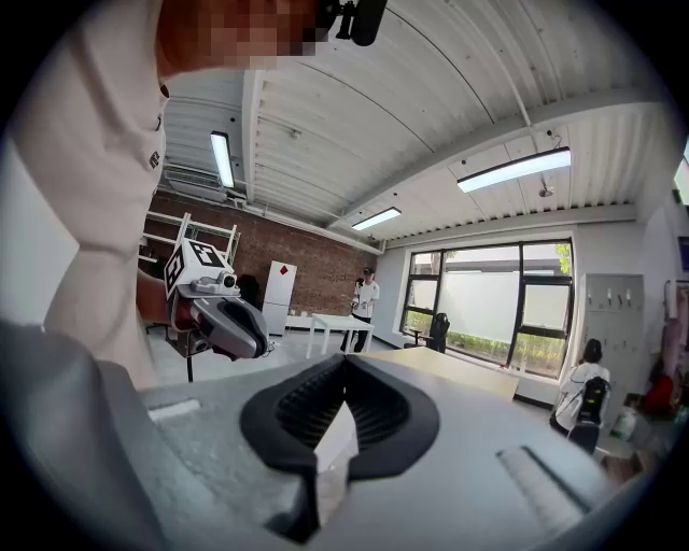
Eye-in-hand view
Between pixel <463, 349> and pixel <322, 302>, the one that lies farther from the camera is pixel <322, 302>.
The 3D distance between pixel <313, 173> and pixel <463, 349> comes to 4.48 m.
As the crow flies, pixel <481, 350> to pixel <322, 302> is 3.94 m.
